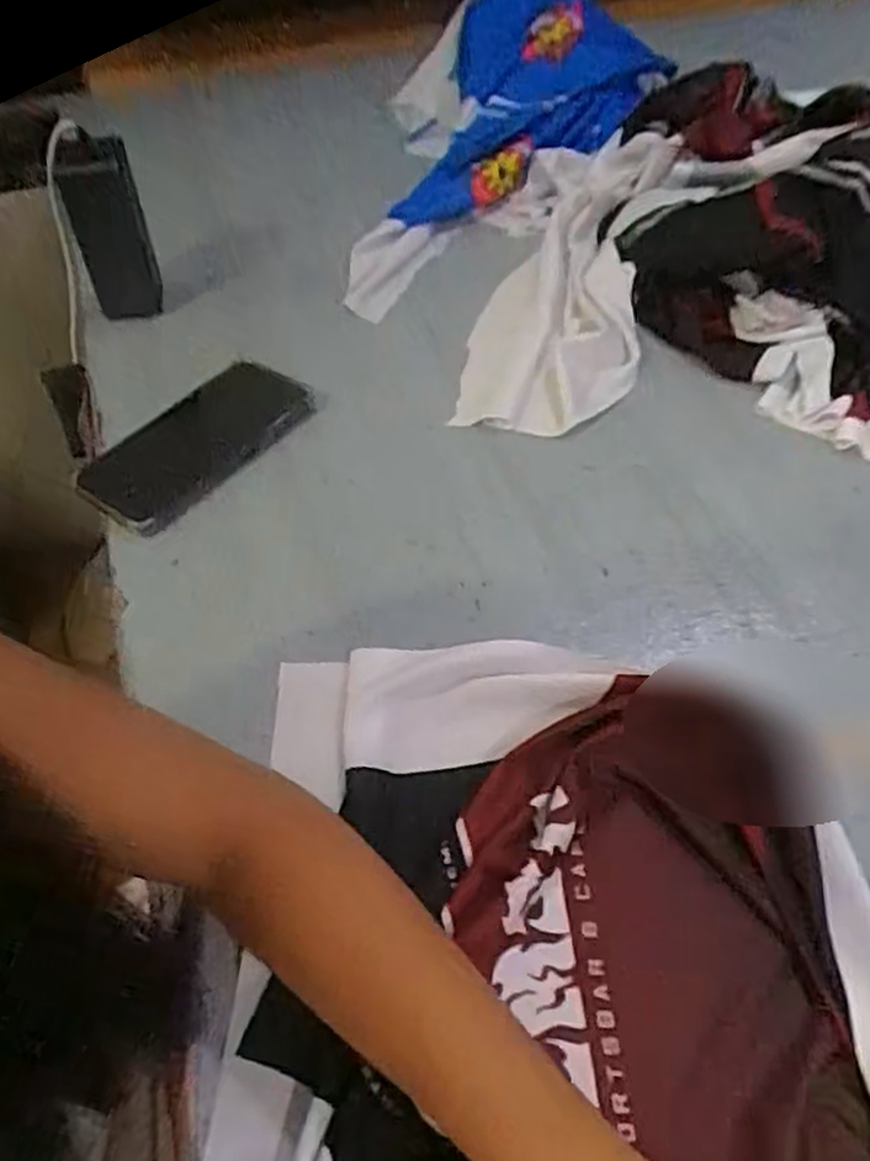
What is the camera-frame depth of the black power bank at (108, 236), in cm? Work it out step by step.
Edge pixels: (79, 128), (135, 319)
Actual size across the view: about 16.6 cm
Size in pixels = sqrt((135 - 79)^2 + (319 - 128)^2) = 199 px
Focal length: about 830 px
Depth = focal length * actual size / size in pixels = 830 * 16.6 / 199 = 69.2 cm
